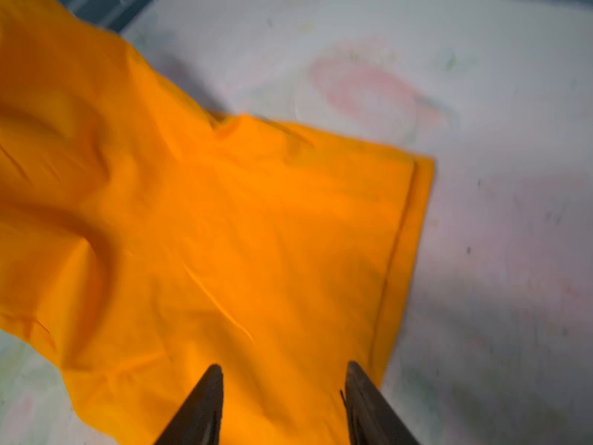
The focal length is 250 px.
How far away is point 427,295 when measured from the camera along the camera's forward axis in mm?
206

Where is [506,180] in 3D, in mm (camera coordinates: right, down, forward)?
(183, -34, 236)

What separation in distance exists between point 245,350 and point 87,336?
0.143 metres

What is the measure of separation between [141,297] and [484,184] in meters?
0.324

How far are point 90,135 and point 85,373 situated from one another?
0.199 meters

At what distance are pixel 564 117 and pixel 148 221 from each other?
16.03 inches

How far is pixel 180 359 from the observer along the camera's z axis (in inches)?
7.74

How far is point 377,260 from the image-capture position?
217mm

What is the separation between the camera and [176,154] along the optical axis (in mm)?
274

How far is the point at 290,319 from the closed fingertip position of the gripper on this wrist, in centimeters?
11.1

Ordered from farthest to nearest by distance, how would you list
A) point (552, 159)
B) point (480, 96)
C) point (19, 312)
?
point (480, 96)
point (552, 159)
point (19, 312)

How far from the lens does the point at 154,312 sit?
0.700ft

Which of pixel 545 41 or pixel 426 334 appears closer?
pixel 426 334

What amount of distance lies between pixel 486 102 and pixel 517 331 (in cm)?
20.6

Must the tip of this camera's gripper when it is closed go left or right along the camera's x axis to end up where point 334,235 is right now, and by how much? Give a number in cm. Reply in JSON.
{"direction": "right", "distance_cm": 4.1}

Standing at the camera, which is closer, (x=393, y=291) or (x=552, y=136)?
(x=393, y=291)

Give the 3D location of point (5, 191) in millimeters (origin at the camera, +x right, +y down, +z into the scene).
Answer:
(-226, -22, 179)

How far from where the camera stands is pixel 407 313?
20.2cm

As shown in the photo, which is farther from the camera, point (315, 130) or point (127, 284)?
point (315, 130)

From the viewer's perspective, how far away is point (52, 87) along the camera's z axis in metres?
0.204

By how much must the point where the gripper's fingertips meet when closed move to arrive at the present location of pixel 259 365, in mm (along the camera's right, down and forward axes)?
(-22, 51, 98)

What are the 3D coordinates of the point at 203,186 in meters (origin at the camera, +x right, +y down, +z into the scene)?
(-0.098, -0.035, 0.258)

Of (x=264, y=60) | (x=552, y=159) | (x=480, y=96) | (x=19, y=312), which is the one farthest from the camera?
(x=264, y=60)

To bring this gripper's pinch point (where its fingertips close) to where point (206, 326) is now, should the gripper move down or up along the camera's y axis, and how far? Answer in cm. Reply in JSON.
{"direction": "down", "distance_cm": 2.8}

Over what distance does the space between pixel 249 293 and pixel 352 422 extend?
141 mm

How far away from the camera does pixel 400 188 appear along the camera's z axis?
0.791 ft

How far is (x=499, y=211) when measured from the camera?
225 millimetres
